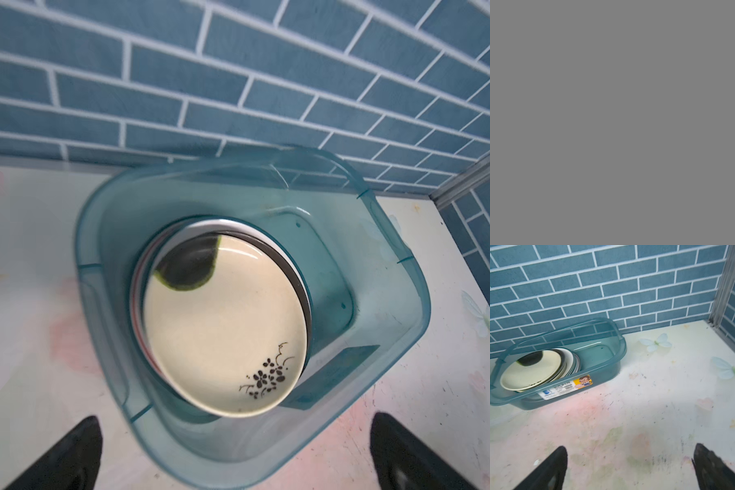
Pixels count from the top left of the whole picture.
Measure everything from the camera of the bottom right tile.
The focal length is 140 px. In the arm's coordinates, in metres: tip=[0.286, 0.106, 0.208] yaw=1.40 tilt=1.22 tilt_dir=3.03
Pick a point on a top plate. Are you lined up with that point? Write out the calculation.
Top plate: at (530, 371)
Where the gripper would land if lowered straight down: (646, 486)
Offset right in the image: about -0.312 m
Offset up in the image: about 0.246 m
Image right, in the arm's axes = (cos(yaw), sin(yaw)) = (cos(1.40), sin(1.40)) = (0.170, 0.985)
Image up, in the arm's axes = (-sin(yaw), cos(yaw)) = (-0.985, 0.170)
Move = offset right * image right + offset up * image up = -0.312 * (0.170, 0.985) + 0.246 * (-0.985, 0.170) = (-0.295, -0.265) m
New position = tip + move = (0.286, 0.106) + (-0.295, -0.265) = (-0.009, -0.159) m
Distance to move = sqrt((-0.295)^2 + (-0.265)^2) = 0.397 m
Lined up (within 0.02 m)? 0.397 >= 0.02, so no
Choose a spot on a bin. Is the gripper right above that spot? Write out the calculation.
Bin: at (602, 355)
Where the gripper would land if lowered straight down: (646, 486)
Offset right in the image: about -0.124 m
Offset up in the image: about 0.346 m
Image right, in the arm's axes = (cos(yaw), sin(yaw)) = (cos(1.40), sin(1.40)) = (0.170, 0.985)
Image up, in the arm's axes = (-sin(yaw), cos(yaw)) = (-0.985, 0.170)
Move = offset right * image right + offset up * image up = -0.124 * (0.170, 0.985) + 0.346 * (-0.985, 0.170) = (-0.362, -0.063) m
New position = tip + move = (0.286, 0.106) + (-0.362, -0.063) = (-0.076, 0.043) m
Distance to move = sqrt((-0.362)^2 + (-0.063)^2) = 0.367 m
Lined up (within 0.02 m)? 0.367 >= 0.02, so no
